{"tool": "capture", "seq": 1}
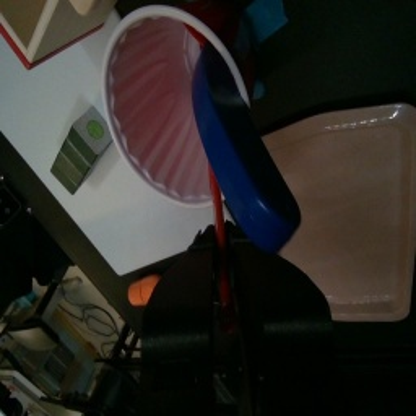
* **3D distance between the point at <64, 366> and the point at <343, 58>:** 283.2 centimeters
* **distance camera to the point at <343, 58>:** 20.8 centimeters
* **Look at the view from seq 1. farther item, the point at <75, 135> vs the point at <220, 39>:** the point at <75, 135>
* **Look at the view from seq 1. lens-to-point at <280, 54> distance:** 22.2 centimeters
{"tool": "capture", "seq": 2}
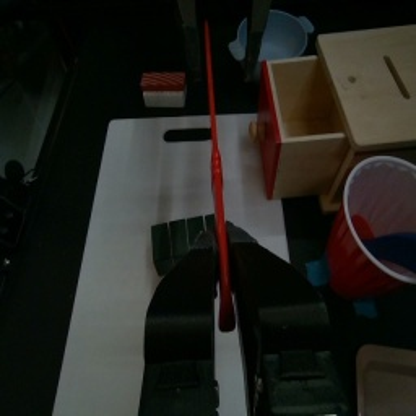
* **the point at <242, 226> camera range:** 35.4 centimeters
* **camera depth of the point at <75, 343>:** 29.7 centimeters
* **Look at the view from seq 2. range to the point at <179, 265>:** 9.8 centimeters
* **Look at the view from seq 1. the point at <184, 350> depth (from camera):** 7.1 centimeters
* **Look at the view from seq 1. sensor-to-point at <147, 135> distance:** 20.6 centimeters
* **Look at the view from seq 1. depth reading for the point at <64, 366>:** 232.7 centimeters
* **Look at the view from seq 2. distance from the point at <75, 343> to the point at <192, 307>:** 28.6 centimeters
